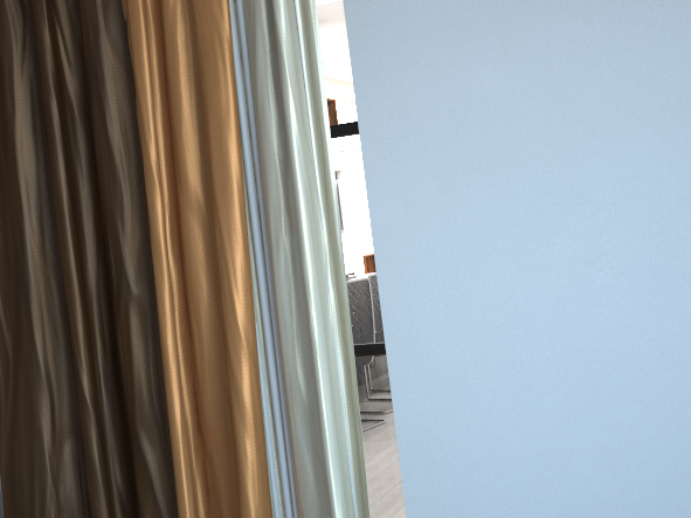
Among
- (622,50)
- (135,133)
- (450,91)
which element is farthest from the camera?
(135,133)

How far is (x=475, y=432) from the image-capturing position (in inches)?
82.8

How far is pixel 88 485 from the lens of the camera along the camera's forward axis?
7.39ft

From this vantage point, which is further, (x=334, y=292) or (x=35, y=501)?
(x=35, y=501)

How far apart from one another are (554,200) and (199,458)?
0.93 meters

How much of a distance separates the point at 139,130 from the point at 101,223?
23 cm

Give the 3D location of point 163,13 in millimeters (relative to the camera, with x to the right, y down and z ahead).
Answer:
(-389, -524, 2194)

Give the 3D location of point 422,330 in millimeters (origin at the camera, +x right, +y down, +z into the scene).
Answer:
(158, 145, 2130)

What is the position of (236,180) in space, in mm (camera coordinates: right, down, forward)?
(-224, -162, 2134)

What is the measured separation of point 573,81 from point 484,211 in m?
0.31

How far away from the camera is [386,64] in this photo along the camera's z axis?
211cm

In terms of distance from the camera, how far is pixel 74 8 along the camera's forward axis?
7.57 feet

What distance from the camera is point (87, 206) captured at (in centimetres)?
232

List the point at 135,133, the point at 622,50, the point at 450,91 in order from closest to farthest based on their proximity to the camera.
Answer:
the point at 622,50 < the point at 450,91 < the point at 135,133

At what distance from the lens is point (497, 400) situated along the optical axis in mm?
2080

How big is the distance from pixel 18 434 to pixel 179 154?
0.71 m

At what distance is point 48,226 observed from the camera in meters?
2.31

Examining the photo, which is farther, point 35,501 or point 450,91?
point 35,501

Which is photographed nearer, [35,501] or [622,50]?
[622,50]

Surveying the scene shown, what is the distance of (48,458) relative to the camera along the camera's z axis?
2.29 m

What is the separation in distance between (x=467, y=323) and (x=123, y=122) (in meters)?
0.86

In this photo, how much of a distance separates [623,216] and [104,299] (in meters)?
1.14

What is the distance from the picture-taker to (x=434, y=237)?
2.10 meters
